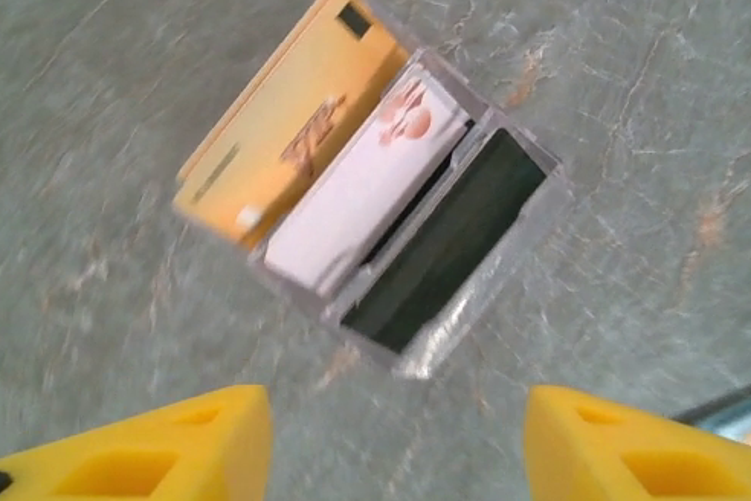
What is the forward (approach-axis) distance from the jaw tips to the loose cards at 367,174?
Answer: 13.0 cm.
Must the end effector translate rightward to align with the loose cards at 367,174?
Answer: No.
